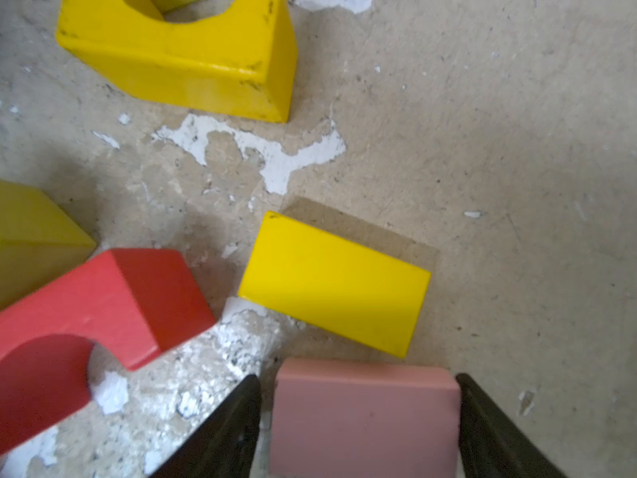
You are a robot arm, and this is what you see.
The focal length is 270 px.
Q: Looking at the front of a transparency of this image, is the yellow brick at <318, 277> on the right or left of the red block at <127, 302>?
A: right
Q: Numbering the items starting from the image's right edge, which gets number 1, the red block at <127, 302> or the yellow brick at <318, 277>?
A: the yellow brick
